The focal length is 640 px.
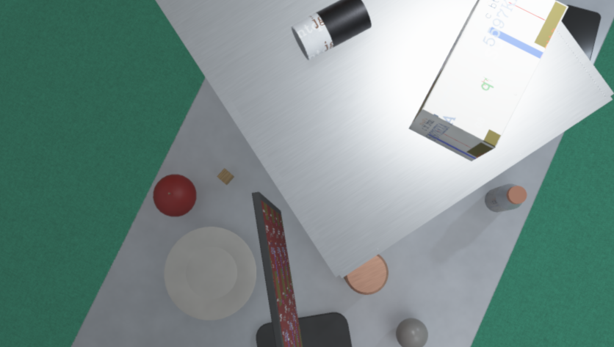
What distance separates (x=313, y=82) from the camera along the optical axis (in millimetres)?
560

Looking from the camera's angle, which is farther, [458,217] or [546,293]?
[546,293]

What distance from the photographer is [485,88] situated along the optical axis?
0.477 meters

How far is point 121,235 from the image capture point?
1904mm

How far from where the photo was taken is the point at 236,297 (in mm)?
1172

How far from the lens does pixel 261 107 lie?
0.559 m

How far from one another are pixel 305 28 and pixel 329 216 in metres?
0.158

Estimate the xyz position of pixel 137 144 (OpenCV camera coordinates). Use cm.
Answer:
(-51.0, -8.6, 193.4)

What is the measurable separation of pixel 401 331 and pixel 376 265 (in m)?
0.142

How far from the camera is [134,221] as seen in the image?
120.3cm

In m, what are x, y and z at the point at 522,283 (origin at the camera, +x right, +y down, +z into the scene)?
(0.625, 0.319, 1.861)

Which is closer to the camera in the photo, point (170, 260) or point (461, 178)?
point (461, 178)

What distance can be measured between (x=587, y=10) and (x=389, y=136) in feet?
2.814

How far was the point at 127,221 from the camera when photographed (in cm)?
190.8

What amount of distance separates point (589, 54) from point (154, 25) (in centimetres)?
128.1

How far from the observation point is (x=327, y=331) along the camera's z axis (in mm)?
1163

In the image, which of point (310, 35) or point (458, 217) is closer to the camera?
point (310, 35)
